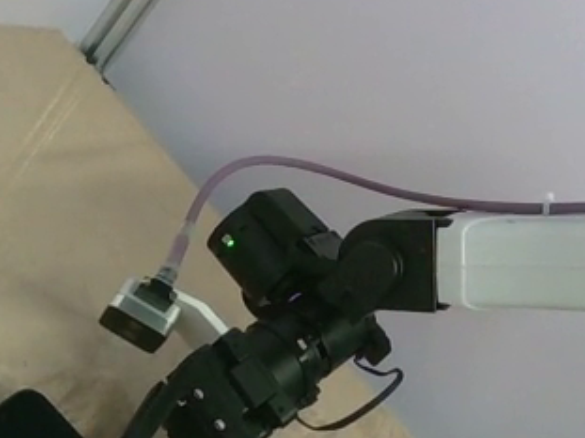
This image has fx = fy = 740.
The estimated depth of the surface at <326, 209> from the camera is 79.8 cm.
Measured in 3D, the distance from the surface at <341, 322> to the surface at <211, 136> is 40.6 cm.
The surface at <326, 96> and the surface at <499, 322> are 29.4 cm apart.
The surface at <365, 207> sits 78.0 cm from the camera.
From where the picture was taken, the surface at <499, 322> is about 74.1 cm away.
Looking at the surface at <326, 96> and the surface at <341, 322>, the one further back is the surface at <326, 96>.
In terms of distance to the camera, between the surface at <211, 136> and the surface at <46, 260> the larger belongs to the surface at <211, 136>.
